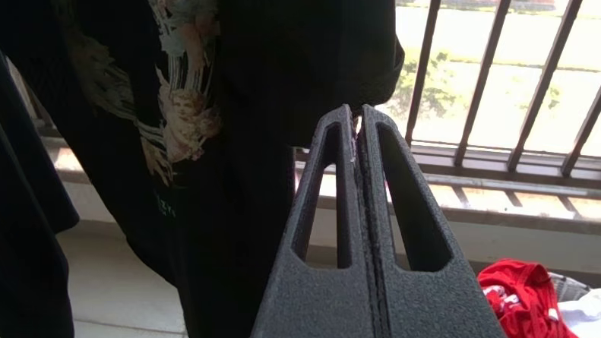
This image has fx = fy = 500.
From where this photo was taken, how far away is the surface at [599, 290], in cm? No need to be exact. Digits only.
88
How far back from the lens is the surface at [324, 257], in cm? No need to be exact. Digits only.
131
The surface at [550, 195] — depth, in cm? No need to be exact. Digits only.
115
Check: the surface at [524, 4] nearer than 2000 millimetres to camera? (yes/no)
Yes
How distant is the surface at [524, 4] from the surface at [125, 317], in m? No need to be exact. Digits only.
1.13
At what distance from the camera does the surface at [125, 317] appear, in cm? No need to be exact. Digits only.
123
